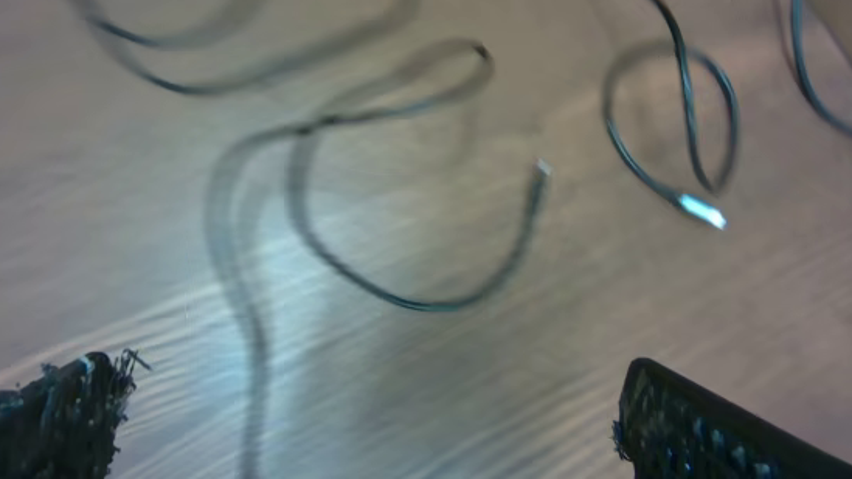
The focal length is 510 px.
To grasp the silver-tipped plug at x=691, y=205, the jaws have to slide right.
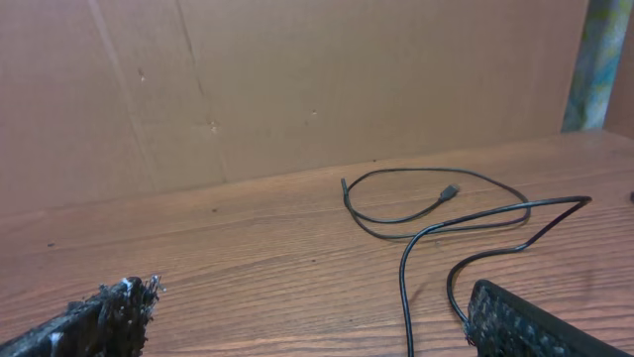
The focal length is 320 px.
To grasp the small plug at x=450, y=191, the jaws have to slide right.
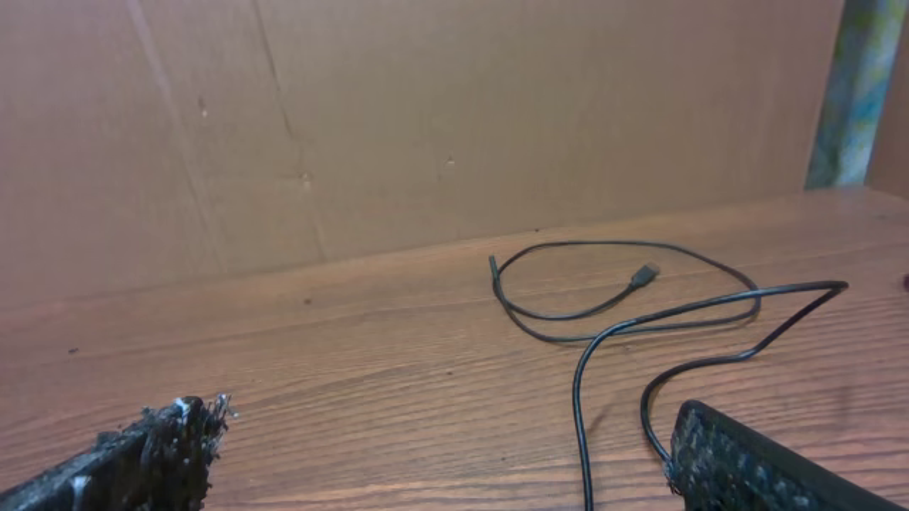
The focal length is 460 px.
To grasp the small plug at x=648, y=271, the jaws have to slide right.
